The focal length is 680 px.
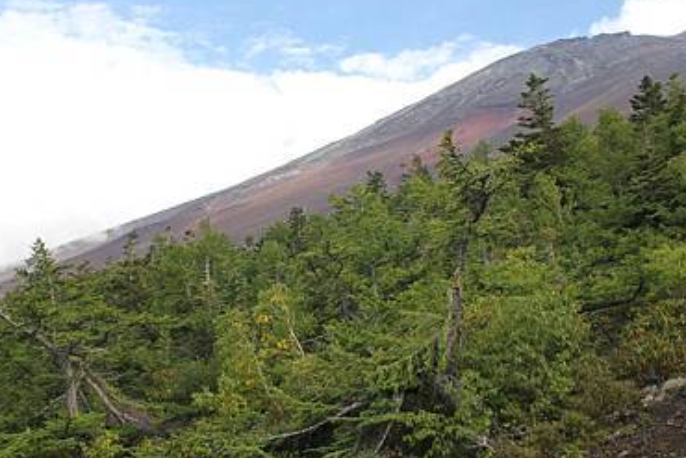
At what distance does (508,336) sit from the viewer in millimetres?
14496

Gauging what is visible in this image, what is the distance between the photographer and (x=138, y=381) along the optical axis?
29.9m

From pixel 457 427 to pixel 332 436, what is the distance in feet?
9.37

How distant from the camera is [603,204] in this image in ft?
84.9

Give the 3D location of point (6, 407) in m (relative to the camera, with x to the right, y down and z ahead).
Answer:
(-13.38, 7.07, 26.69)

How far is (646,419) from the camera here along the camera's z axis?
1329cm

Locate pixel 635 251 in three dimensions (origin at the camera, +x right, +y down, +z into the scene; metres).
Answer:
(9.64, 0.72, 23.19)

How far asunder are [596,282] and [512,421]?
7.97 metres

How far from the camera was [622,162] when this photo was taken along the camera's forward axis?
97.9ft

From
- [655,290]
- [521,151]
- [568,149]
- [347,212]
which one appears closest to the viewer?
[521,151]

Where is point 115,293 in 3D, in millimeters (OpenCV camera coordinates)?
(-11923, 3398, 35247)

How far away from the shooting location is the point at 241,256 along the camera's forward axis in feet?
132

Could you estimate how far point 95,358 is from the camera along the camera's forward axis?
26006mm

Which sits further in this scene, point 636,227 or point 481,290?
point 636,227

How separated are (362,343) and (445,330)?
2.65m

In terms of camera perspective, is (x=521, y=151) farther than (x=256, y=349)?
No

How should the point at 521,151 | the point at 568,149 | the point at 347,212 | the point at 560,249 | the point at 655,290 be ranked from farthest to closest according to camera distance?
1. the point at 568,149
2. the point at 347,212
3. the point at 560,249
4. the point at 655,290
5. the point at 521,151

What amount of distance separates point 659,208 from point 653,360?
9612 mm

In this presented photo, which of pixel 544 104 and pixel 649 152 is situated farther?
pixel 544 104

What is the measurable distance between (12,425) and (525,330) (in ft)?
69.7

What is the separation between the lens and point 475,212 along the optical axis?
13166 millimetres

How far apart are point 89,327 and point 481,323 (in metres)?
15.4

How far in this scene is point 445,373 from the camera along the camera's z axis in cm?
1325
